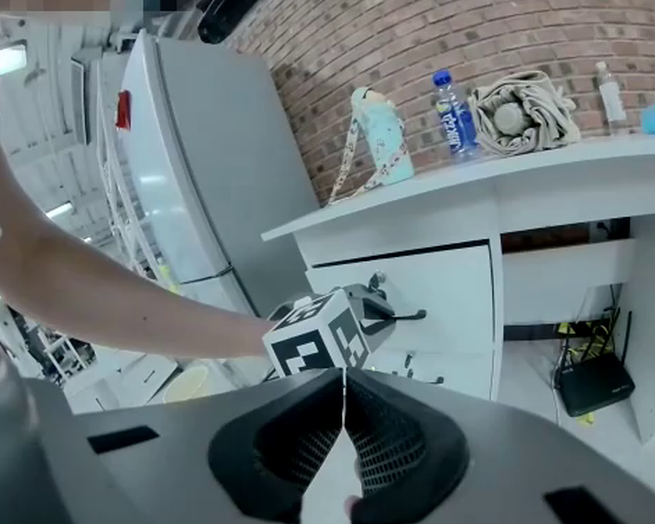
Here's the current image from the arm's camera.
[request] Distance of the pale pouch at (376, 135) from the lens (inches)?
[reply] 15.0 inches
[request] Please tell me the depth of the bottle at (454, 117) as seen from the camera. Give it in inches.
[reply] 13.5 inches
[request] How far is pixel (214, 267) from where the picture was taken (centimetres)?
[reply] 54.0 centimetres
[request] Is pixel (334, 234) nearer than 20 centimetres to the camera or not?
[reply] no
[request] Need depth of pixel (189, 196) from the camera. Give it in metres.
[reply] 0.496 metres
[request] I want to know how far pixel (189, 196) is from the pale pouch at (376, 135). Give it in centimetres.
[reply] 48.0 centimetres
